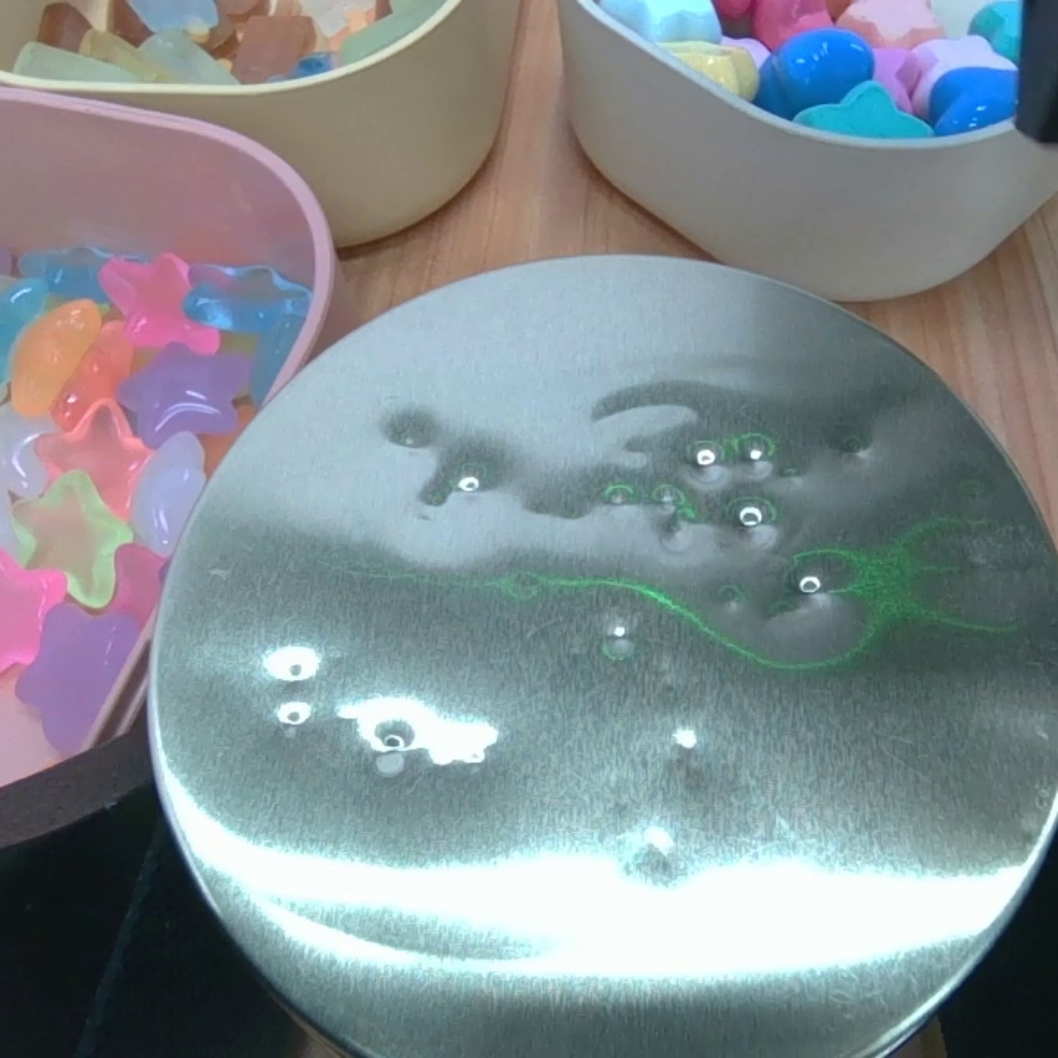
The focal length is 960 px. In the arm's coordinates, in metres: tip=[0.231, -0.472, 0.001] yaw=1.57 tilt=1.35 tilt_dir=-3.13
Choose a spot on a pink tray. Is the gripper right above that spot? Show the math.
Pink tray: at (266, 199)
Spot straight below the gripper: (619, 659)
Error right in the picture ≈ -0.057 m
Error up in the picture ≈ 0.068 m
Picture right, in the arm's axes = (cos(yaw), sin(yaw)) = (cos(1.57), sin(1.57)) = (0.001, 1.000)
Picture up, in the arm's axes = (-sin(yaw), cos(yaw)) = (-1.000, 0.001)
Move = error right * picture right + error up * picture up = -0.057 * (0.001, 1.000) + 0.068 * (-1.000, 0.001) = (-0.068, -0.057) m
Target = tip + move = (0.231, -0.472) + (-0.068, -0.057) = (0.163, -0.529) m
Distance to move = sqrt((-0.068)^2 + (-0.057)^2) = 0.089 m
Lined up (within 0.02 m)? 0.089 >= 0.02, so no
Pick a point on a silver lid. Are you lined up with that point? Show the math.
Silver lid: at (620, 661)
Spot straight below the gripper: (619, 659)
Error right in the picture ≈ 0.003 m
Error up in the picture ≈ -0.024 m
Picture right, in the arm's axes = (cos(yaw), sin(yaw)) = (cos(1.57), sin(1.57)) = (0.001, 1.000)
Picture up, in the arm's axes = (-sin(yaw), cos(yaw)) = (-1.000, 0.001)
Move = error right * picture right + error up * picture up = 0.003 * (0.001, 1.000) + (-0.024) * (-1.000, 0.001) = (0.024, 0.003) m
Target = tip + move = (0.231, -0.472) + (0.024, 0.003) = (0.255, -0.469) m
Distance to move = sqrt(0.024^2 + 0.003^2) = 0.024 m
Lined up (within 0.02 m)? 0.024 >= 0.02, so no
